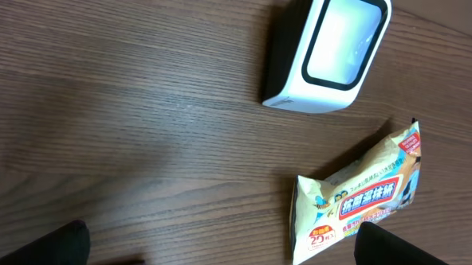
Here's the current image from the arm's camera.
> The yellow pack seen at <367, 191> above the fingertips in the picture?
Yes.
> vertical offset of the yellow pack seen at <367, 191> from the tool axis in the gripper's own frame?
The up/down move of the end effector in its own frame that lines it up with the yellow pack seen at <367, 191> is 12.1 centimeters down.
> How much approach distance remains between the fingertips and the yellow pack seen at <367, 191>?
The yellow pack seen at <367, 191> is 19.0 centimeters ahead.
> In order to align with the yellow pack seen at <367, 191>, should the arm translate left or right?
Right, I think.
